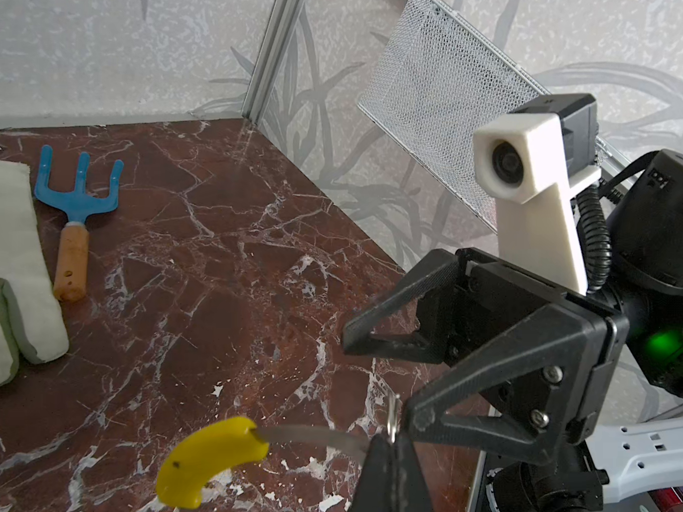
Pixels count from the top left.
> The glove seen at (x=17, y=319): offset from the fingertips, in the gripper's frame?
Left 31.6 centimetres, down 8.3 centimetres, forward 17.8 centimetres.
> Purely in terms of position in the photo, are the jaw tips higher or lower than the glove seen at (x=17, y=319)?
Lower.
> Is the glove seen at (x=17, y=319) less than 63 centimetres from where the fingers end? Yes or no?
Yes.
